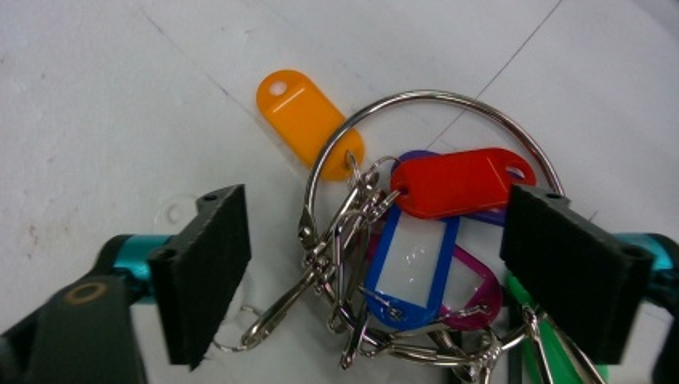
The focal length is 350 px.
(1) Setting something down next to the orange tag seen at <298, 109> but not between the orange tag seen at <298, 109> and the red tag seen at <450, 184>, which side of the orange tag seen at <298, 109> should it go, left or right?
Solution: Left.
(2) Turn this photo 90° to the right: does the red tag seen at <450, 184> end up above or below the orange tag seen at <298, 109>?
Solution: Below.
